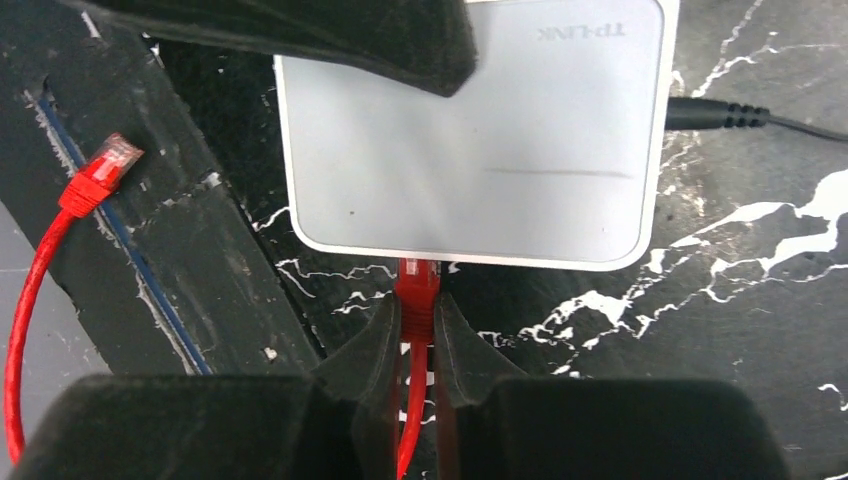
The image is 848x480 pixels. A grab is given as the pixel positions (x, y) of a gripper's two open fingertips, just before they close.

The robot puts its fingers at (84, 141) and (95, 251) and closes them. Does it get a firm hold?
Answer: No

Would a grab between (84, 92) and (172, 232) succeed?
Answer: No

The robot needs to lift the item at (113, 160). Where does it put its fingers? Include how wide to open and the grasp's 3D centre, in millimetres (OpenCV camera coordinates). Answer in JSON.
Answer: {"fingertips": [[58, 153], [111, 232]], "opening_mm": 40, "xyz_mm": [-148, -22, 187]}

